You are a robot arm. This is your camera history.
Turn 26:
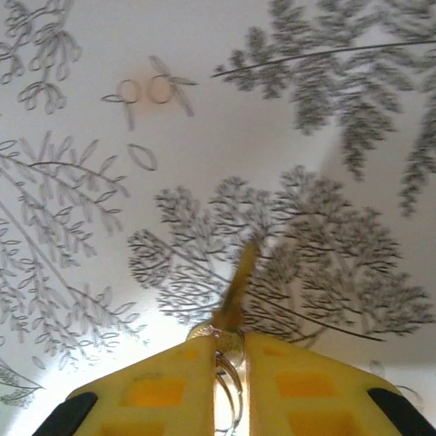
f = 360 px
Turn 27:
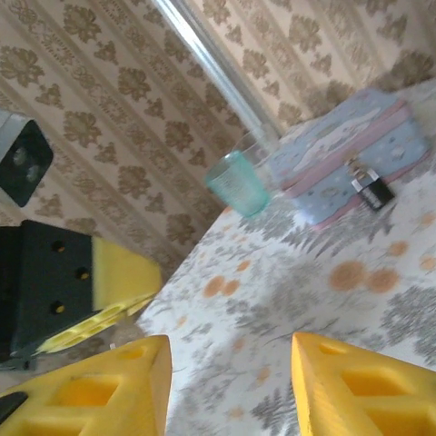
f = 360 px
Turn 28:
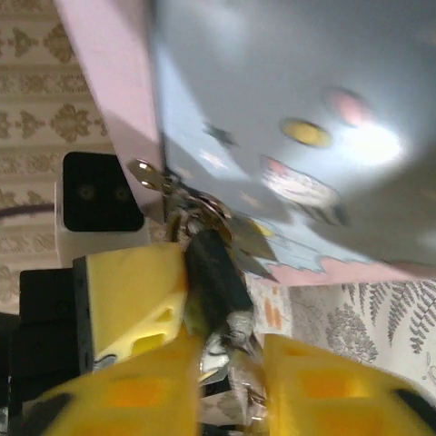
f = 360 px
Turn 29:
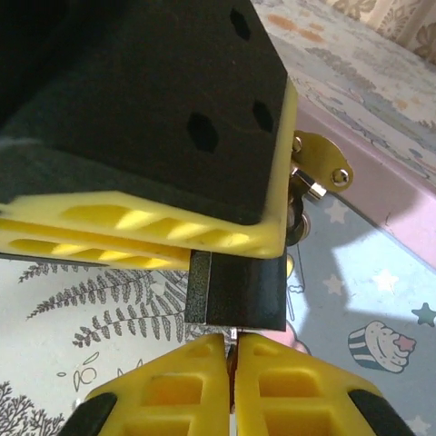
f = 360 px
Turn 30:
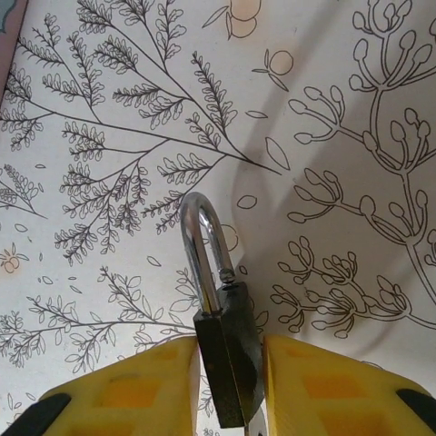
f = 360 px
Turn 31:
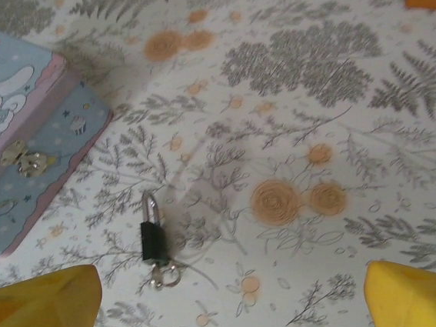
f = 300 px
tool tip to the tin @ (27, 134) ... 8.6 inches
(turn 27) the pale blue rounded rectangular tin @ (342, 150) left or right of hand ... right
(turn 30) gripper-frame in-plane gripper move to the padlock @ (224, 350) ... 0.1 inches to the left / 0.1 inches up
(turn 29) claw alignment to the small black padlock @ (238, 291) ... 0.1 inches to the right / 0.9 inches up
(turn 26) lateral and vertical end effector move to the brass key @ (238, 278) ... 0.1 inches to the right / 0.8 inches up
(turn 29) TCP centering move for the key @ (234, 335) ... 0.0 inches to the right / 0.3 inches up
